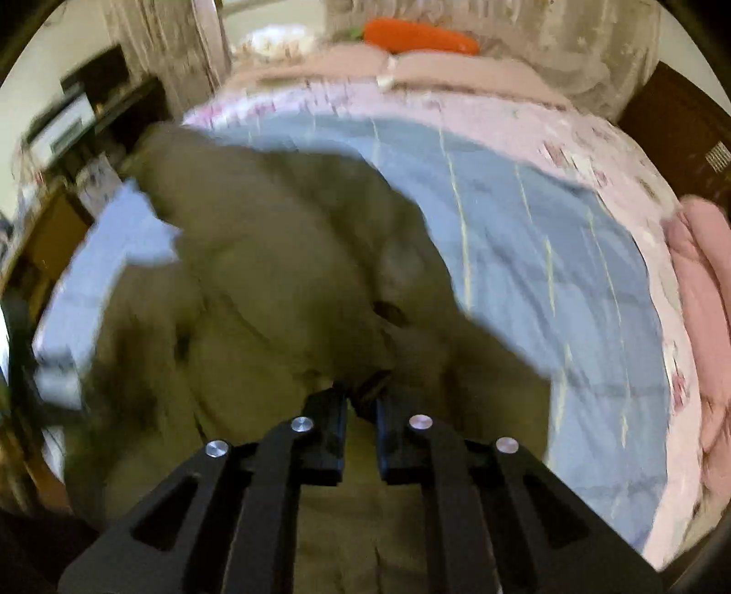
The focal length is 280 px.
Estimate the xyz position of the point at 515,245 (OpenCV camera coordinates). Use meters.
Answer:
(0.238, -0.082, 0.384)

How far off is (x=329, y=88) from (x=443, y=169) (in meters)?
0.59

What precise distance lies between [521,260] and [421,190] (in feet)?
0.68

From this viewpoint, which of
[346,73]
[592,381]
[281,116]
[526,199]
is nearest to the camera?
[592,381]

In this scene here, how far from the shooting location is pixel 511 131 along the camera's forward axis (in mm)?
580

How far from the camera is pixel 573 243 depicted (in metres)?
0.39

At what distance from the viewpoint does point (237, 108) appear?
0.72 meters

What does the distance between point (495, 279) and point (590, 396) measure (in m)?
0.23

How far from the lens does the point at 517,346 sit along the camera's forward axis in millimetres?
312

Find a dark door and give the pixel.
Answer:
[680, 133]

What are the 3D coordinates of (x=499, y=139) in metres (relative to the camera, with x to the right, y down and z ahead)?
(0.343, -0.397, 0.556)

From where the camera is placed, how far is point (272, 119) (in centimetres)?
61.0

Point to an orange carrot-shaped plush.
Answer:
[421,34]

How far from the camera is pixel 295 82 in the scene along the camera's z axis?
0.80m

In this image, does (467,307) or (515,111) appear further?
(515,111)

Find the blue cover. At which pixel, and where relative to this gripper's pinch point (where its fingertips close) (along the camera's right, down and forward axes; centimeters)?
(525, 251), offset (25.2, -10.9, 24.8)

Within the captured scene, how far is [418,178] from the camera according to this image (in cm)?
46.8

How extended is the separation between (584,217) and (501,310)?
0.34m

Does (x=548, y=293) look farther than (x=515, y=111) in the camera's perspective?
No

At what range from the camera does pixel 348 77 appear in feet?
2.57

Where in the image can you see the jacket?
[273, 297]

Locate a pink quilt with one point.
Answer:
[704, 255]
